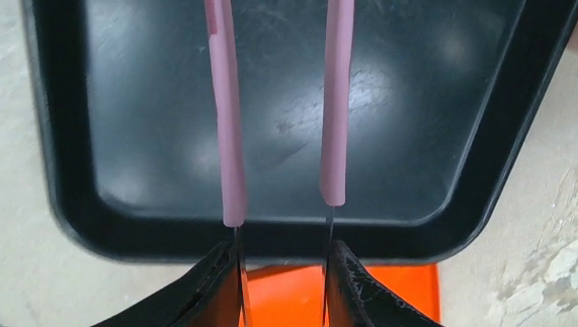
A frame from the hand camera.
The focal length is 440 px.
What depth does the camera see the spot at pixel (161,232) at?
24.6 centimeters

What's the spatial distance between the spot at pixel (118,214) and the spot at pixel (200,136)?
6.5 centimeters

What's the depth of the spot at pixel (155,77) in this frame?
21.3 centimeters

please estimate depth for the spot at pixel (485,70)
23.5 centimeters

